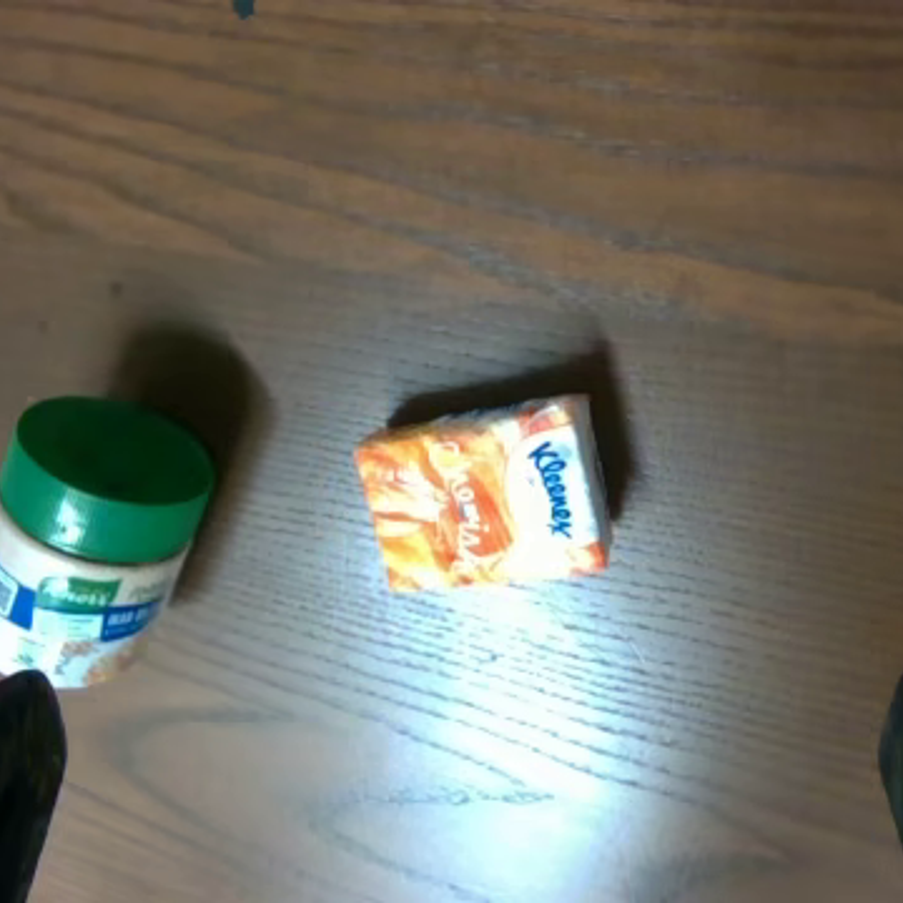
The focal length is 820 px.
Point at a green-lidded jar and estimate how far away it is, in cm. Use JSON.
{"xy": [104, 485], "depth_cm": 25.6}
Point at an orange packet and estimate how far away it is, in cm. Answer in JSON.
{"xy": [482, 480], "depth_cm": 24.5}
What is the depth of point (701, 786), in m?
0.286
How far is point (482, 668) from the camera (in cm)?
29.8
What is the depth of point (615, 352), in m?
0.254
